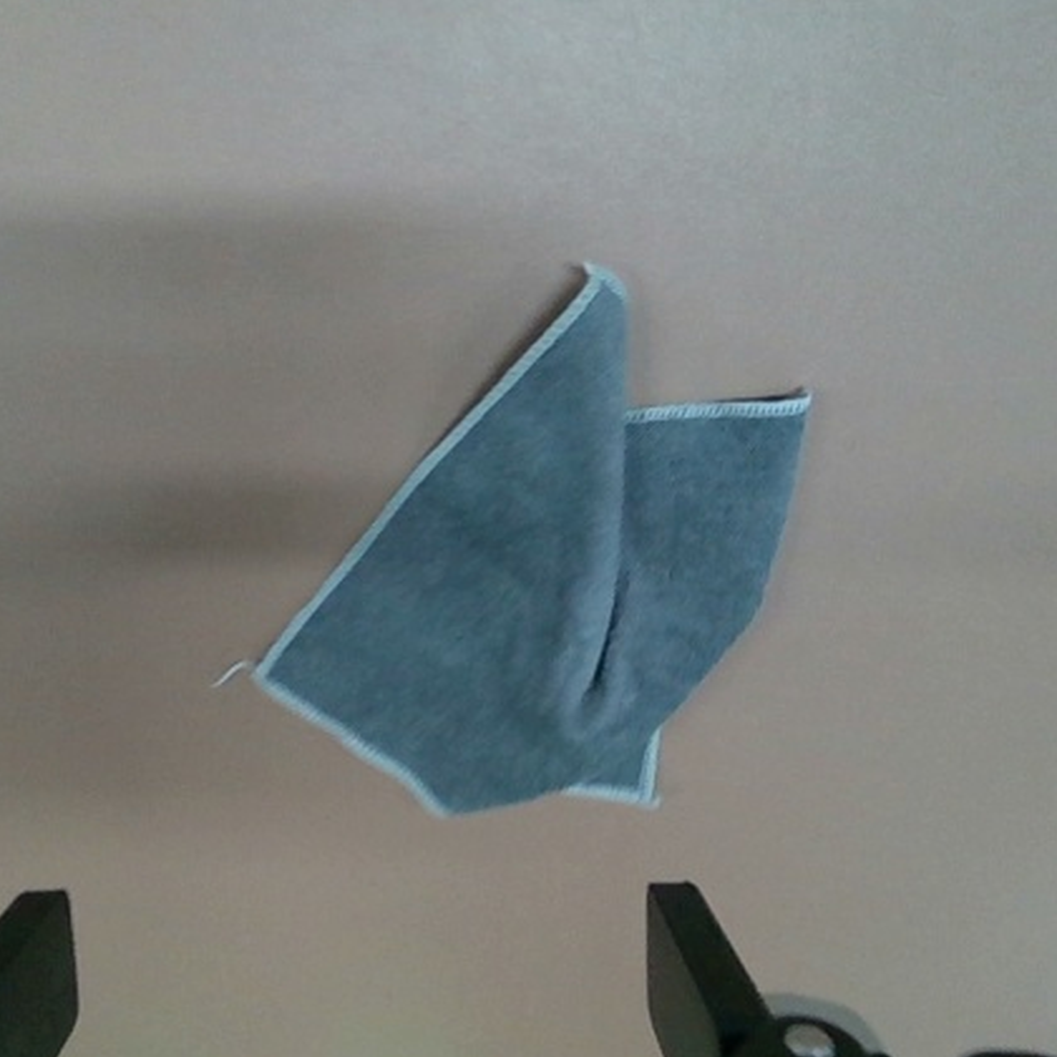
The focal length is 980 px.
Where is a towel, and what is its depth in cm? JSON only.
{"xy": [564, 567], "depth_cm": 41.5}
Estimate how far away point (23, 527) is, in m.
0.42
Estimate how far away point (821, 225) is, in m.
0.37
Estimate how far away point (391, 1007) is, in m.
0.53
